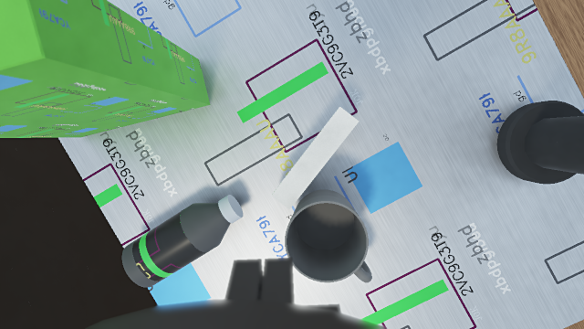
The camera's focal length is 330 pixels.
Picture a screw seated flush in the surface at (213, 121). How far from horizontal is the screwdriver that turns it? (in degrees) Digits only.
90
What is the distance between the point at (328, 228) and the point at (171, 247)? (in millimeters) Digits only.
178
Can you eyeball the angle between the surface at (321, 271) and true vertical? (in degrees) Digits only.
2
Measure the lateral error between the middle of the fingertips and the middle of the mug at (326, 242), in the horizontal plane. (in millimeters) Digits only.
62
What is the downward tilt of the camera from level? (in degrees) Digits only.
83
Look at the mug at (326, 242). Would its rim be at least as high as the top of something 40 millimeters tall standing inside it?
yep
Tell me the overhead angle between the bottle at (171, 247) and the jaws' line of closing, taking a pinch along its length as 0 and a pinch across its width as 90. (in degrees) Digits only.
30
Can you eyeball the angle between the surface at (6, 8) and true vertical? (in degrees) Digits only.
90
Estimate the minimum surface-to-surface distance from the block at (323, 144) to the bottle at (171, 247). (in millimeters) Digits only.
49
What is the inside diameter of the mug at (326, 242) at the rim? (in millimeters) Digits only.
76
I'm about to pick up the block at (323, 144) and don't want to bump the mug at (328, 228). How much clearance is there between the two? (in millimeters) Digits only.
6
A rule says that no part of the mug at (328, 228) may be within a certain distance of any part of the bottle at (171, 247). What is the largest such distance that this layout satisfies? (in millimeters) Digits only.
56
